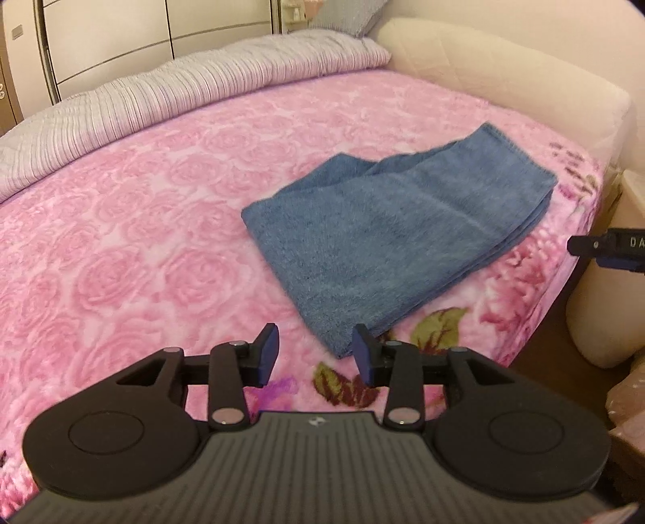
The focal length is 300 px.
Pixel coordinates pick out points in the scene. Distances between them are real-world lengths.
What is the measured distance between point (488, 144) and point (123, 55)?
85.47 inches

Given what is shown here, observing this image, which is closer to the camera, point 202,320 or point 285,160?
point 202,320

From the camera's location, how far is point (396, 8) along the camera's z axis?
3.340 feet

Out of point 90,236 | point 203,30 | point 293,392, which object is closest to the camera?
point 293,392

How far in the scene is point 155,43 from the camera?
4.707 ft

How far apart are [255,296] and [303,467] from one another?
10.15 inches

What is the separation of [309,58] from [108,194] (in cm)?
84.0

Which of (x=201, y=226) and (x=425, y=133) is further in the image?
(x=425, y=133)

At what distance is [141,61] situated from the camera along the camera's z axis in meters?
1.45

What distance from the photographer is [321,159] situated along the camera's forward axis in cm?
52.6

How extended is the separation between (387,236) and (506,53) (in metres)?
0.97

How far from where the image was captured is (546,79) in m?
0.63

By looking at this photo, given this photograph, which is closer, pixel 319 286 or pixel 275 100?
pixel 319 286

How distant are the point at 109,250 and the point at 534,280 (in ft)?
1.88

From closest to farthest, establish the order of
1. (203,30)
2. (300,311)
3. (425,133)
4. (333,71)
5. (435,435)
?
(435,435) < (300,311) < (425,133) < (333,71) < (203,30)

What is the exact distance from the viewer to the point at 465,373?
76 millimetres

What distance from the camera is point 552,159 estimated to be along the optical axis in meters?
0.53

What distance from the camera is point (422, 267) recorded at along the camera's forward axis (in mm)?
296

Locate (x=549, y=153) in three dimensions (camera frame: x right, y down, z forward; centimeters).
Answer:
(57.1, -26.0, 55.0)

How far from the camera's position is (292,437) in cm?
5.5

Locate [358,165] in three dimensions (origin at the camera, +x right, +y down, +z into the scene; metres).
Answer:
(0.060, -0.138, 0.431)

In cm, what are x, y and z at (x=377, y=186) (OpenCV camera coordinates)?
(7.9, -9.7, 39.1)

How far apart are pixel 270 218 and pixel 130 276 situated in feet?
0.63
